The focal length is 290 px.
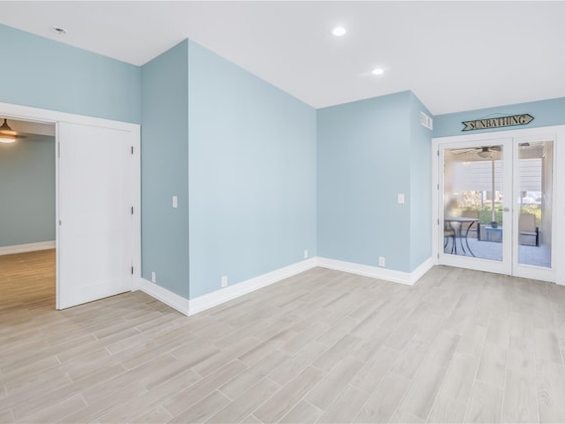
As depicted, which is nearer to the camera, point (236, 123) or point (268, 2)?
point (268, 2)

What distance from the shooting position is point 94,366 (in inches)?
87.8

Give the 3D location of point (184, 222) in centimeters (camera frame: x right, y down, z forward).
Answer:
(-109, 12, 315)

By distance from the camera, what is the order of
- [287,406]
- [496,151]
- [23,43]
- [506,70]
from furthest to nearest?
[496,151], [506,70], [23,43], [287,406]

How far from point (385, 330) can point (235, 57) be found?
11.2 feet

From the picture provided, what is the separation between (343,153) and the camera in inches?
194

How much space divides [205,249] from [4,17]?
2891mm

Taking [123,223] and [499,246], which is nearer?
[123,223]

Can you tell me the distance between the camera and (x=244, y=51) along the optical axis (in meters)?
3.19

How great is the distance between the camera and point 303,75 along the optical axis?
382cm

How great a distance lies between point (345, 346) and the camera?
101 inches

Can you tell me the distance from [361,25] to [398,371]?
301cm

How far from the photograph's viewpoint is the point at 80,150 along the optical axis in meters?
3.35

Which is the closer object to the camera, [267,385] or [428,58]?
[267,385]

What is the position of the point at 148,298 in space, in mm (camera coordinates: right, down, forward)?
(-1694, 1092, 3596)

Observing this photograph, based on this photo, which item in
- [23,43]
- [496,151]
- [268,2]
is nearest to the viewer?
[268,2]

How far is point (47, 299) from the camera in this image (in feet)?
11.7

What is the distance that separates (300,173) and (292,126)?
2.57 ft

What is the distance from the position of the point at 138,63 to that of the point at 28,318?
322cm

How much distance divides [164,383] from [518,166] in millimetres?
5818

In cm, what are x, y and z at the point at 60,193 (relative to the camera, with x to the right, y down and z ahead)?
(-252, -21, 323)

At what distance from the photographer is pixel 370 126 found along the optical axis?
15.0 feet

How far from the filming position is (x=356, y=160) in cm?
477
